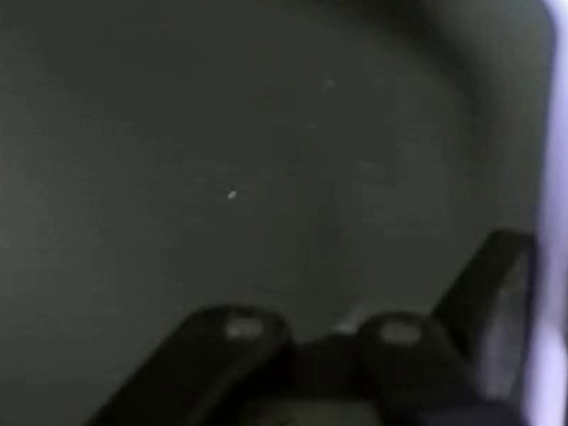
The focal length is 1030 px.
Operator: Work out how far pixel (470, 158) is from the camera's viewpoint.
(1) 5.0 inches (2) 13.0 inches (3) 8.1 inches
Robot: 3
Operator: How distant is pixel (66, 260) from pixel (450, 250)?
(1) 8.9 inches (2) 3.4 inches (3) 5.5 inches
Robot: 2
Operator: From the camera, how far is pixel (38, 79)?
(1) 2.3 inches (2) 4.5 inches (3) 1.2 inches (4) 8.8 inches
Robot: 4
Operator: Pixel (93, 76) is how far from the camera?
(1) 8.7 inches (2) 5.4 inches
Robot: 1
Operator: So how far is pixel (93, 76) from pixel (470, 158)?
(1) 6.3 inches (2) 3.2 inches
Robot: 2
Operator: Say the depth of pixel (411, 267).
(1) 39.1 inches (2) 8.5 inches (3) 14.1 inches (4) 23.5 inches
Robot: 2
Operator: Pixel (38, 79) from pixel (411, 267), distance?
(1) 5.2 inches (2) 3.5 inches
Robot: 2
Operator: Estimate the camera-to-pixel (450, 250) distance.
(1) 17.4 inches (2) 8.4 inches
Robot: 2
